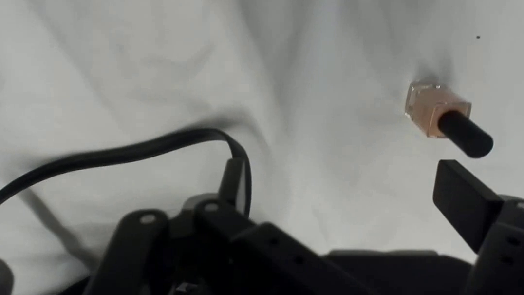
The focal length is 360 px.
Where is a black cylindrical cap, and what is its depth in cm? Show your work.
Position in the image: (459, 129)
Edge pixels: (441, 115), (488, 153)
Size in the image = √((488 − 441)² + (153 − 115)²) = 60 px
True size ≈ 3.8 cm
Distance = focal length × true size / size in the image = 360 × 3.8 / 60 = 22.8 cm
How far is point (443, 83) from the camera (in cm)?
28.0
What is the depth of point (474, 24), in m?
0.261
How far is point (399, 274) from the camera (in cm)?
8.8
